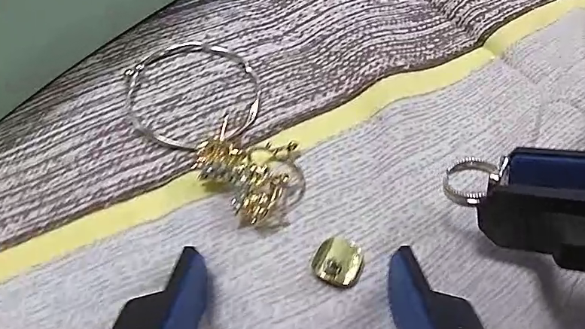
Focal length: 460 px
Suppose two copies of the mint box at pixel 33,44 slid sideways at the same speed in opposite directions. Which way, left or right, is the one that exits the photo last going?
Right

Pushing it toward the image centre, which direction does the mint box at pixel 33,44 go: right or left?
Right

